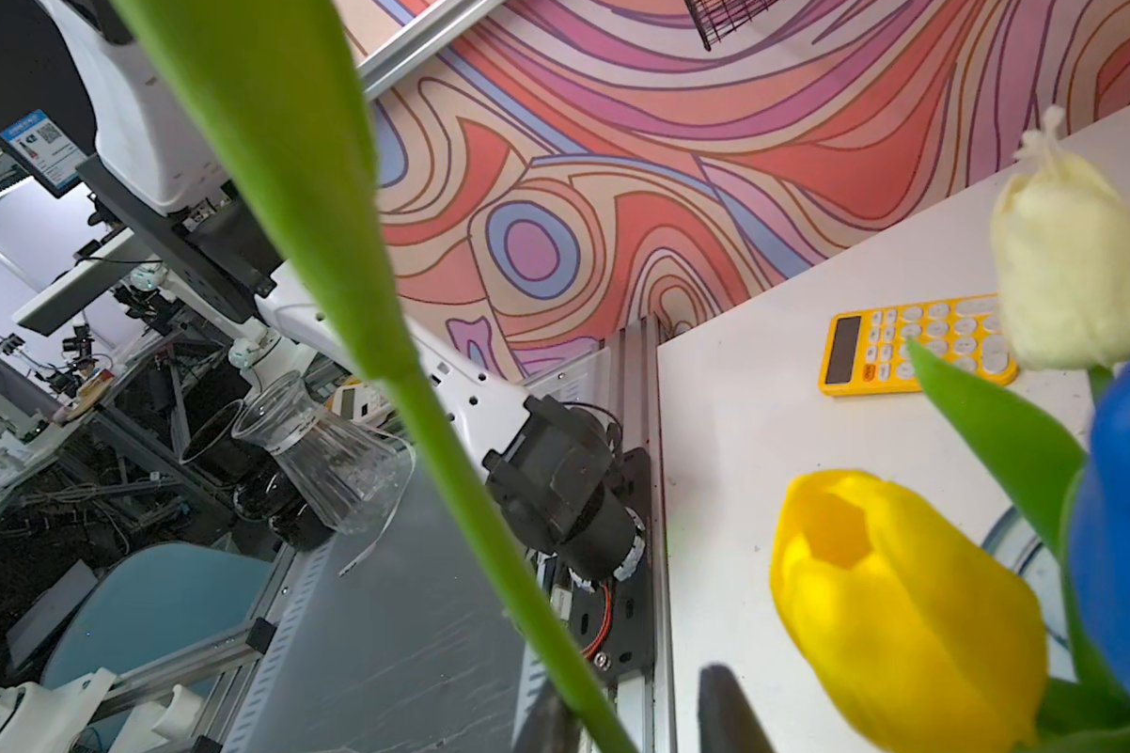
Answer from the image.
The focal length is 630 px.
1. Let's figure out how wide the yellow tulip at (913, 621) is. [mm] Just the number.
29
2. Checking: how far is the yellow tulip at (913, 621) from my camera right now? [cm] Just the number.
8.2
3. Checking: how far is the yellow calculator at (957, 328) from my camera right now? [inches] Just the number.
19.2
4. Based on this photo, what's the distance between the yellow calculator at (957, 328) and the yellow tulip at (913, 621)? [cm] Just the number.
46.0
